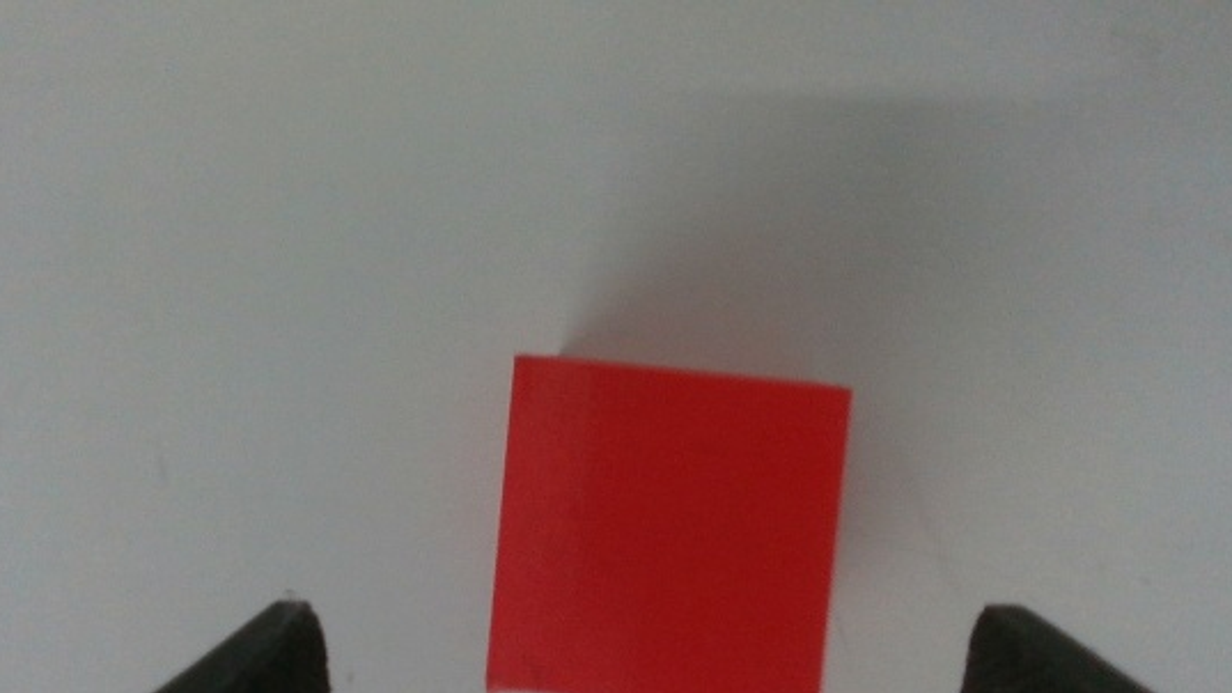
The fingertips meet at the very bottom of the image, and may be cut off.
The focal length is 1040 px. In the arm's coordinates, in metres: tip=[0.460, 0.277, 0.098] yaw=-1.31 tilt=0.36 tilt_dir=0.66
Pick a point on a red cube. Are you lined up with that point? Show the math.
Red cube: at (671, 489)
Going straight down, the gripper lands at: (663, 613)
Gap right in the image ~ 0.001 m
Gap up in the image ~ 0.018 m
Image right, in the arm's axes = (cos(yaw), sin(yaw)) = (cos(-1.31), sin(-1.31)) = (0.258, -0.966)
Image up, in the arm's axes = (-sin(yaw), cos(yaw)) = (0.966, 0.258)
Move = gap right * image right + gap up * image up = 0.001 * (0.258, -0.966) + 0.018 * (0.966, 0.258) = (0.018, 0.004) m
New position = tip + move = (0.460, 0.277) + (0.018, 0.004) = (0.478, 0.281) m
Length of the move = sqrt(0.018**2 + 0.004**2) = 0.018 m
Lined up (within 0.02 m)? 0.018 < 0.02, so yes
